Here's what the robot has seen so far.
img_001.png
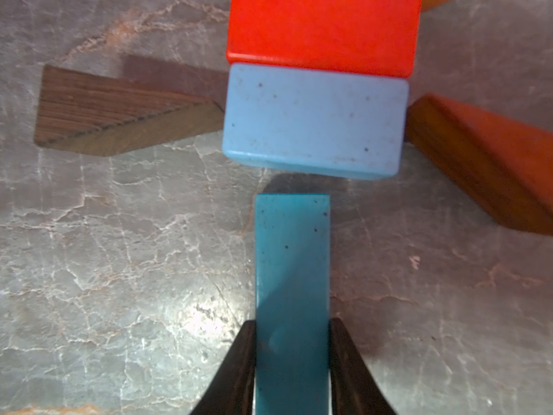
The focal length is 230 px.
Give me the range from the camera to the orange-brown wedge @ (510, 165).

Approximately 0.067 m

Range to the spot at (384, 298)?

Approximately 0.101 m

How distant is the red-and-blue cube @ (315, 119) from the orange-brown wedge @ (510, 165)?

Approximately 0.061 m

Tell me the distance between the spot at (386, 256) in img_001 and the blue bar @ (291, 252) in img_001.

Approximately 0.043 m

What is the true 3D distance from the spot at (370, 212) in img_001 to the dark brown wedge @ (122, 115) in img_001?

Approximately 0.099 m

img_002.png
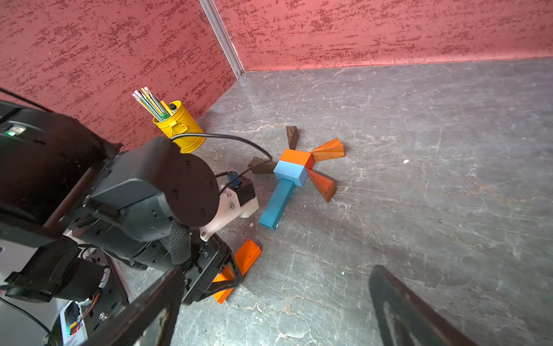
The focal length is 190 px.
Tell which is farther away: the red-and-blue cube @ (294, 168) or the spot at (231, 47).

The spot at (231, 47)

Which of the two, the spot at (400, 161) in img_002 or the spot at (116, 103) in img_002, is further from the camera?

The spot at (116, 103) in img_002

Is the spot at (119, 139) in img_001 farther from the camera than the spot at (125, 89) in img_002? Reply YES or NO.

NO

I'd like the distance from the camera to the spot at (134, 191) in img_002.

Approximately 0.131 m

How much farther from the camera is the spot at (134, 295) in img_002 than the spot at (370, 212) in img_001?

0.259 m

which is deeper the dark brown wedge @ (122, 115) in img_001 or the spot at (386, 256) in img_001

The spot at (386, 256) in img_001

